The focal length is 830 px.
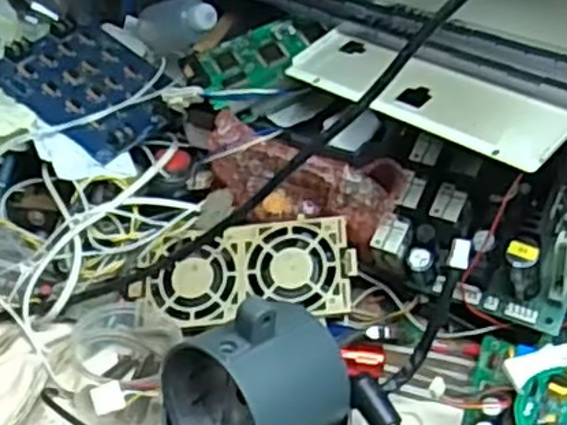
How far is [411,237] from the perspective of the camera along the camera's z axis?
535 millimetres

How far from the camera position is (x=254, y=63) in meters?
0.57

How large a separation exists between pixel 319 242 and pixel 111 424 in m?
0.17

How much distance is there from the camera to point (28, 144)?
0.59 m

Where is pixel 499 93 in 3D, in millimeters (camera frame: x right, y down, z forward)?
(123, -68, 474)

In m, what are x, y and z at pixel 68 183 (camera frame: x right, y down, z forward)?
(-0.145, -0.019, 0.566)

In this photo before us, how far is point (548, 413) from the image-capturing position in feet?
1.53

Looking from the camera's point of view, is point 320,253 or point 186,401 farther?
point 320,253

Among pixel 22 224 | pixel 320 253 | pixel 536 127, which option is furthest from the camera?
pixel 22 224

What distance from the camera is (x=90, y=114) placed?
1.974ft

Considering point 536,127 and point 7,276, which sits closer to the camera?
point 536,127

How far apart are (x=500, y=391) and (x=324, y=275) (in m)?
0.13

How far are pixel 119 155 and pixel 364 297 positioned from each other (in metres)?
0.20

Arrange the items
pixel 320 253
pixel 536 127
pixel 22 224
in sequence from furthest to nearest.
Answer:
pixel 22 224 > pixel 320 253 > pixel 536 127

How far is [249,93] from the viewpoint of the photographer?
556mm

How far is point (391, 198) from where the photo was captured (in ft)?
1.74

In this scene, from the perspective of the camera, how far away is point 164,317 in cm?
53.5

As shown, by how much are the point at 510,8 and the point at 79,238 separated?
1.072 ft

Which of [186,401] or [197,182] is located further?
[197,182]

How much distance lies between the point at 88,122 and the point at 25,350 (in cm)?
16.7

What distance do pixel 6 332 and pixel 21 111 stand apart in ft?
0.52

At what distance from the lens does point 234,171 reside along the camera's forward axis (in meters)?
0.55

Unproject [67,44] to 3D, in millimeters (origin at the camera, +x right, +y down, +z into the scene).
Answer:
(-166, -130, 645)
